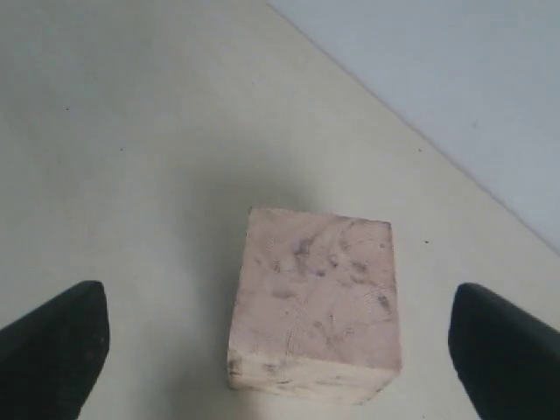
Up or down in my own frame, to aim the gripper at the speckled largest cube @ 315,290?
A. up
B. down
B

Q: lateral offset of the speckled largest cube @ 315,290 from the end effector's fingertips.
0.7 in right

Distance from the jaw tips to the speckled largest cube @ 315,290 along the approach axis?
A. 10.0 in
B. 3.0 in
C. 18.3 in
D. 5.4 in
B

